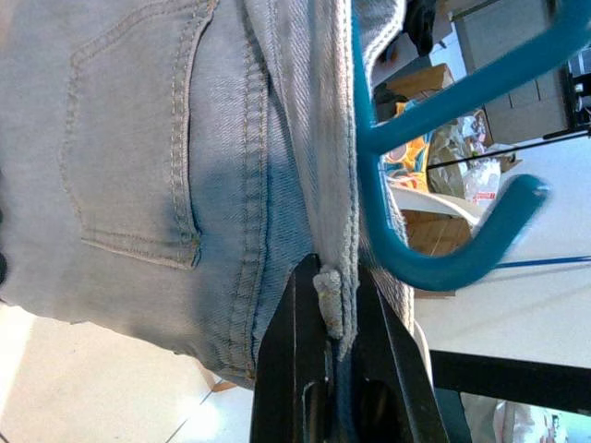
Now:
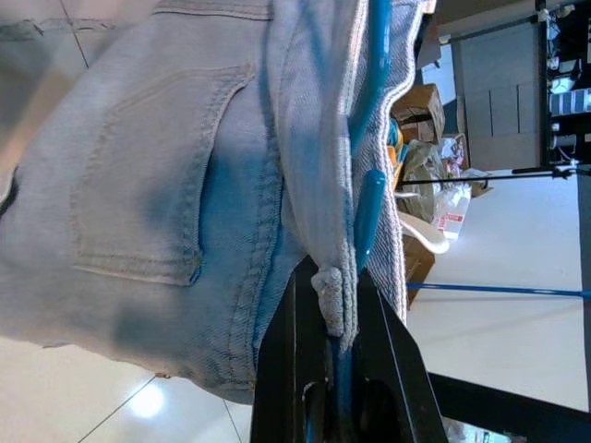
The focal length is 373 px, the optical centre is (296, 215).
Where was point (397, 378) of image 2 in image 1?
on the gripper
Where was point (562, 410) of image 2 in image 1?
out of view
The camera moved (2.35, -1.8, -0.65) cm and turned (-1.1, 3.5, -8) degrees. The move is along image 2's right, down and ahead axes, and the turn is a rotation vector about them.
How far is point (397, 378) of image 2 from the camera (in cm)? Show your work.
Same point in image 1: it moves with the camera, so can't triangulate
Depth ≈ 6.6 cm
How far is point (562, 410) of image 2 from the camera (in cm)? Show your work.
Same point in image 1: out of view, so can't triangulate
Depth ≈ 95.4 cm
